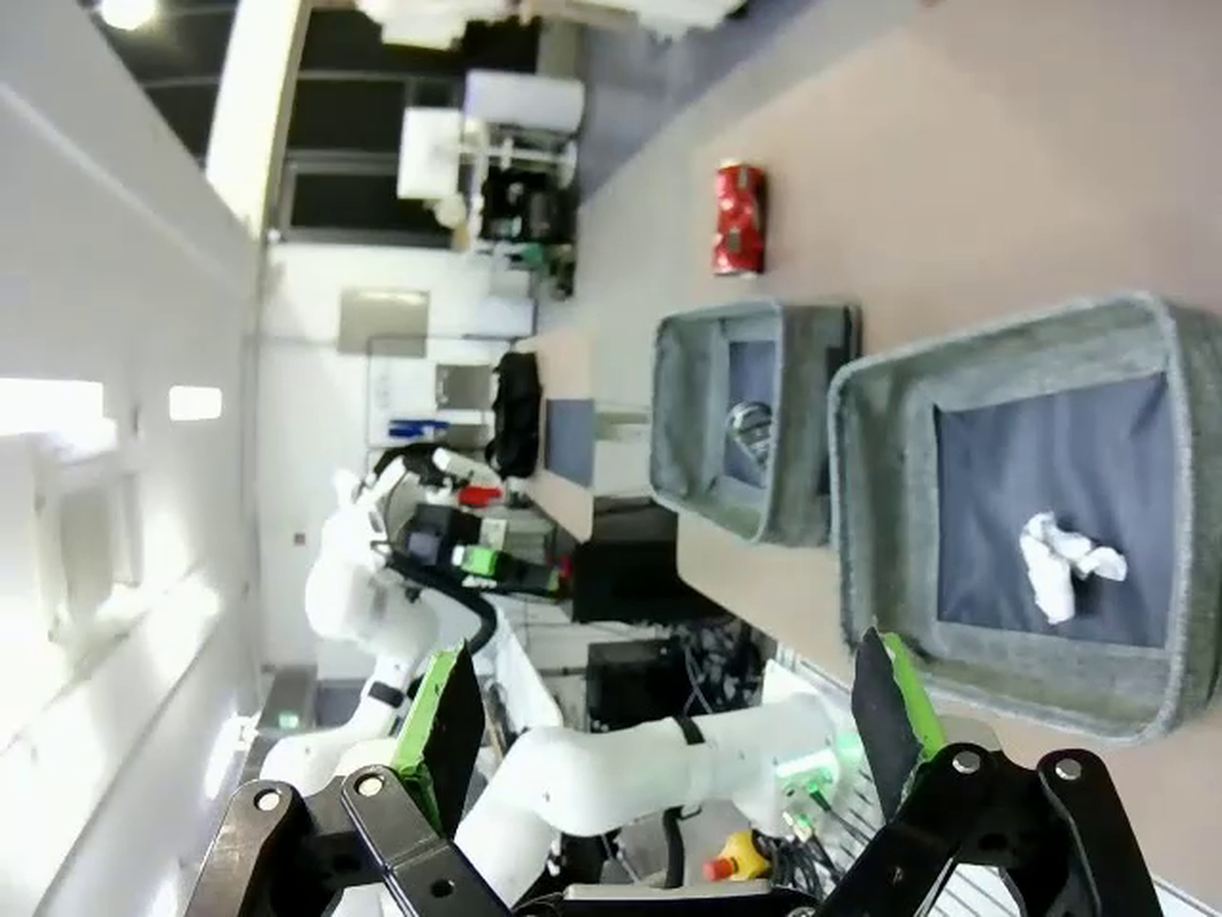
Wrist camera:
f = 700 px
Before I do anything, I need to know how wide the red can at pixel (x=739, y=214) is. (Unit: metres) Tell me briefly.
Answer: Width-wise, the red can at pixel (x=739, y=214) comes in at 0.056 m.
